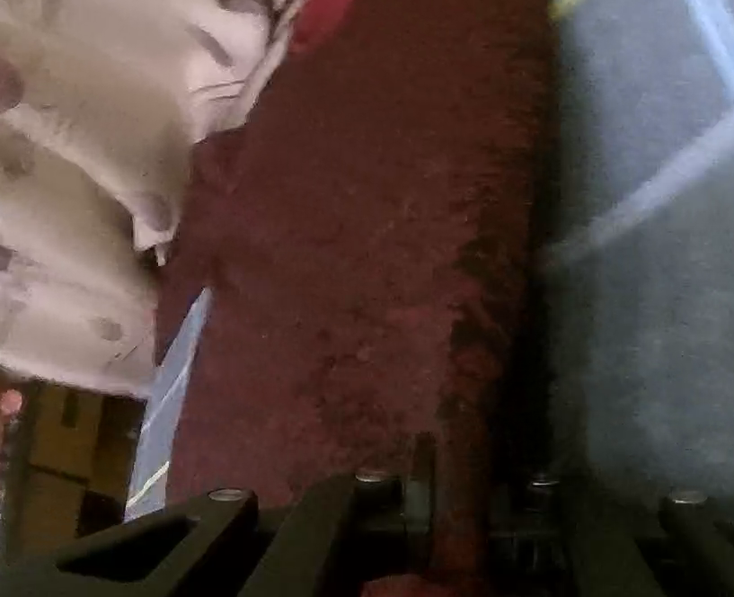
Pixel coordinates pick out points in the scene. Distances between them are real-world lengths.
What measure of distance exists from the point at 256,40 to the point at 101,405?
101.8 centimetres

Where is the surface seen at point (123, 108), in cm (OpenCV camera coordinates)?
(-32.5, -24.6, 81.9)

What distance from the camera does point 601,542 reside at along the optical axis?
0.07 metres

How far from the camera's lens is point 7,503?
4.330 feet

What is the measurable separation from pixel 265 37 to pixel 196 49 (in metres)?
0.14

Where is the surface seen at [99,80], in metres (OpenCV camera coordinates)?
(-0.358, -0.282, 0.802)

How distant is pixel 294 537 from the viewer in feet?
0.26

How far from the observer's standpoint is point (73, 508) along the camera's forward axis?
4.482 feet

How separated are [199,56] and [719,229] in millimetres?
792

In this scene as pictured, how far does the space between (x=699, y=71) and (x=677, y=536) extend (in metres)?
0.14

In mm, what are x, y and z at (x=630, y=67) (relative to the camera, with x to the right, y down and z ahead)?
(81, -73, 190)

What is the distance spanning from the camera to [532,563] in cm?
8.9

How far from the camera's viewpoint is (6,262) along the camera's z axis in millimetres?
1115

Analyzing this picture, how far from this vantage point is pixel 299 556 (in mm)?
75

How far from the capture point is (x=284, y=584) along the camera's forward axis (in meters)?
0.07

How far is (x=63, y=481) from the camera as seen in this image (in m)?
1.36

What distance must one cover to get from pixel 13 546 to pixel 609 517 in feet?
5.18
